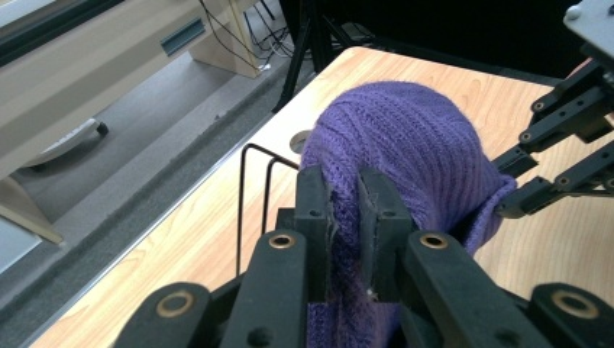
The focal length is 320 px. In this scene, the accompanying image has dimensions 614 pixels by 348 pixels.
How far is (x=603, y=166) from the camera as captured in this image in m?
0.17

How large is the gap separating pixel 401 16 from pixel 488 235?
1.42m

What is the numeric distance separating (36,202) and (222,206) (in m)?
1.44

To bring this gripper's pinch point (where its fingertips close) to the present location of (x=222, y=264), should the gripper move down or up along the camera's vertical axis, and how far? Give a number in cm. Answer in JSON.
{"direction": "down", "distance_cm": 9.7}

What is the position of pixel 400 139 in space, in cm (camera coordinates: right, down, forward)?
(3.6, -1.3, 12.1)

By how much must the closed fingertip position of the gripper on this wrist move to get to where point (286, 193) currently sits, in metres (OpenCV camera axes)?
(-0.037, 0.018, 0.296)

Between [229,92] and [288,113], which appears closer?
[288,113]

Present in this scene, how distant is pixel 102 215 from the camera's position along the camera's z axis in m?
1.25

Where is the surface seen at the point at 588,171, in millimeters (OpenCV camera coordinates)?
(162, -1, 180)

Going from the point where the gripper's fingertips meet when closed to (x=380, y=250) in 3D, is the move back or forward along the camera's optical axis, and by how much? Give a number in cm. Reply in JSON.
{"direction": "back", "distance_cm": 3.5}

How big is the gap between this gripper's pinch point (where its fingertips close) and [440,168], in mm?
53

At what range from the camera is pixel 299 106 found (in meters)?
0.52

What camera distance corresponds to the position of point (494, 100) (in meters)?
0.44

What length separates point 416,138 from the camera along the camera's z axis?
0.408 feet

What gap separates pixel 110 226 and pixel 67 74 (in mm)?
561

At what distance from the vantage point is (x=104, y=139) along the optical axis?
1.55 m

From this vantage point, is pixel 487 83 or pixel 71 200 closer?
pixel 487 83

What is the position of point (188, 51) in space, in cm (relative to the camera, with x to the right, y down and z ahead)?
(-70.3, -72.9, 186.0)

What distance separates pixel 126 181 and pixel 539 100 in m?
1.46

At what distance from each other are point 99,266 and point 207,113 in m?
0.79

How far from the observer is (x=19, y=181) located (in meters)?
1.48

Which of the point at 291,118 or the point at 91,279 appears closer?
the point at 291,118

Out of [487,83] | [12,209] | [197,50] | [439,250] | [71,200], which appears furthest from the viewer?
[197,50]

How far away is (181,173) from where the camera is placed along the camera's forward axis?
1.31 metres

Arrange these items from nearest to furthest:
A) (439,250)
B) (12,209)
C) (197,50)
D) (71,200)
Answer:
(439,250)
(12,209)
(71,200)
(197,50)

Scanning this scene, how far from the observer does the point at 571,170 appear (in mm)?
189

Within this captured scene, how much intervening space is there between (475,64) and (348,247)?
1495mm
